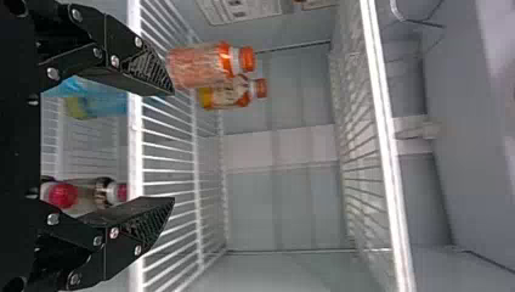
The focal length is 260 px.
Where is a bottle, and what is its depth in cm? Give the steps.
Position in the image: (204, 63)
Endpoints: (208, 44), (214, 83)
Apparent size = sqrt((214 - 208)^2 + (83 - 44)^2) = 39 px
True size ≈ 5.5 cm
Depth = focal length * true size / apparent size = 260 * 5.5 / 39 = 36.7 cm
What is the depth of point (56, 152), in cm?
52.0
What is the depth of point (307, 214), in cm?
61.5
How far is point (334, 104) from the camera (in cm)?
61.2
